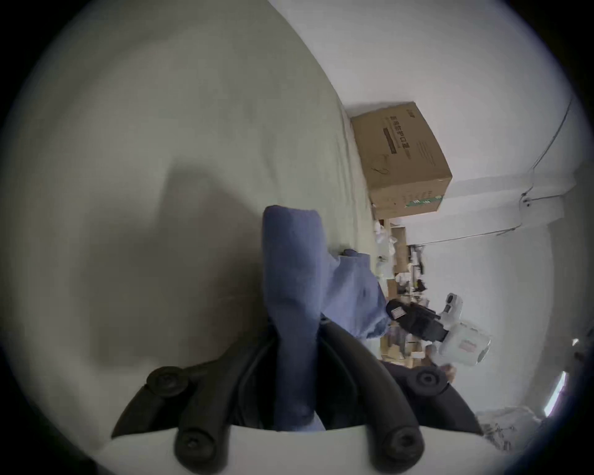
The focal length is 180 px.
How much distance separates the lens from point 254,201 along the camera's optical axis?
14.8cm

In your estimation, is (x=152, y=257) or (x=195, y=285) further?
(x=195, y=285)

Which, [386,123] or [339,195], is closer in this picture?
[339,195]

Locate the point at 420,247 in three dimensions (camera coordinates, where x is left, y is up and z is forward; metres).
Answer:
(-2.381, -0.172, 2.860)

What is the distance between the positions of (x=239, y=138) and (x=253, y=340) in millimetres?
157

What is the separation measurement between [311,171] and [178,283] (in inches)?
9.33

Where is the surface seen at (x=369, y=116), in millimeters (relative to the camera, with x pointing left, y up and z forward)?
(-482, 815, 930)

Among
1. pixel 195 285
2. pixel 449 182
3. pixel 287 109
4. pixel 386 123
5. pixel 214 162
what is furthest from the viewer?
pixel 386 123

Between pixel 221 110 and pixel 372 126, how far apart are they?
113.4cm

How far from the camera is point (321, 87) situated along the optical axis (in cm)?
47.5

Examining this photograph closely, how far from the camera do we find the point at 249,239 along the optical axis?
0.452 ft

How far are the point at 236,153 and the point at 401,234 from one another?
2.072 m

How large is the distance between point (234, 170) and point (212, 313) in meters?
0.109

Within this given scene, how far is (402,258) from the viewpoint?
1.727 meters

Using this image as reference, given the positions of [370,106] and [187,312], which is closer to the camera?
[187,312]

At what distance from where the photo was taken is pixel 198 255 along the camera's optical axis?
9.9cm

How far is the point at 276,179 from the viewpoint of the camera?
0.591ft

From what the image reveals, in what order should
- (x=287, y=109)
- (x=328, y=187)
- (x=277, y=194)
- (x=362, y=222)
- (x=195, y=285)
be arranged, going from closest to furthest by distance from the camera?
(x=195, y=285) → (x=277, y=194) → (x=287, y=109) → (x=328, y=187) → (x=362, y=222)

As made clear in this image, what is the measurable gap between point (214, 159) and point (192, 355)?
13.6cm

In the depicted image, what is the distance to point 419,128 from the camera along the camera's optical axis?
0.741 metres

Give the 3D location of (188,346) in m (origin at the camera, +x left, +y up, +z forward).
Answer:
(0.065, -0.065, 0.079)

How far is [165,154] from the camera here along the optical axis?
3.22 inches

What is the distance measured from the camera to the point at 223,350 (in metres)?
0.099
